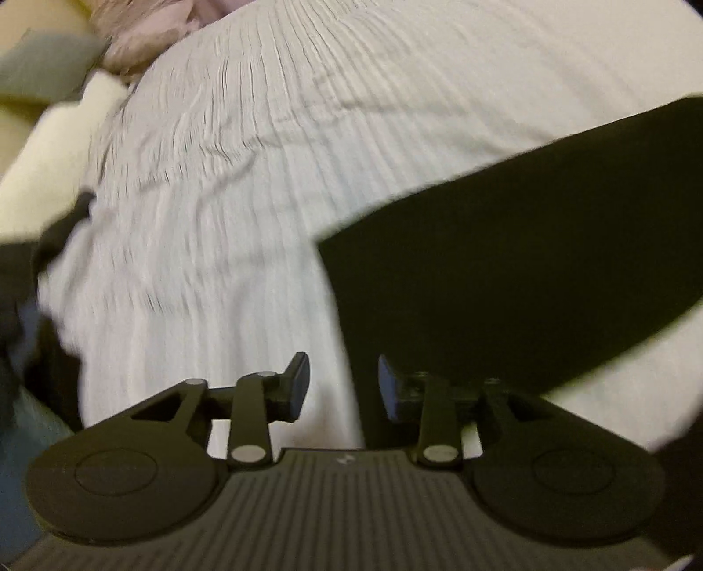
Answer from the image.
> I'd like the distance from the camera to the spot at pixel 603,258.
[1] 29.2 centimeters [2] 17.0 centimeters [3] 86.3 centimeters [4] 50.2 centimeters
2
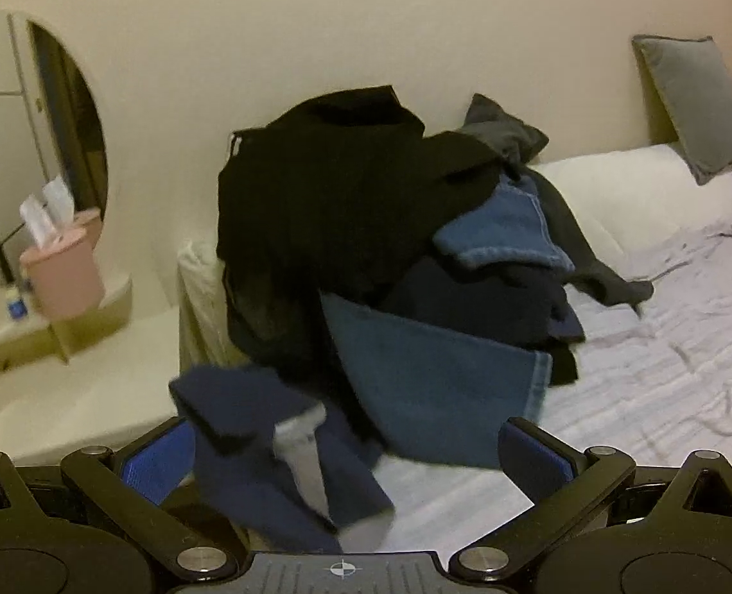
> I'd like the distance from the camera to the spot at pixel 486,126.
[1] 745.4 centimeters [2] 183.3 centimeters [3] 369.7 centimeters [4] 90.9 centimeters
4
